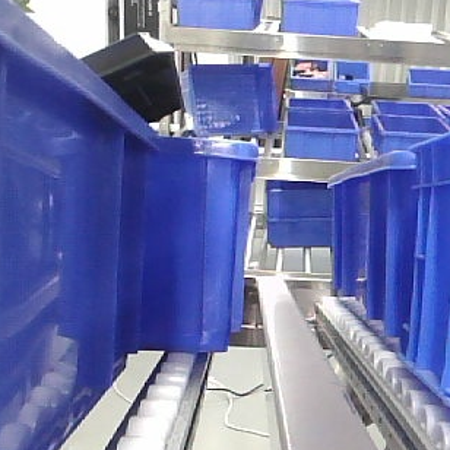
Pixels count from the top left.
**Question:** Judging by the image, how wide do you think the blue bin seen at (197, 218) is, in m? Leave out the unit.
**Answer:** 0.075

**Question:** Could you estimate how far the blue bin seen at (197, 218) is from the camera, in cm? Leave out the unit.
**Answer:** 54.2

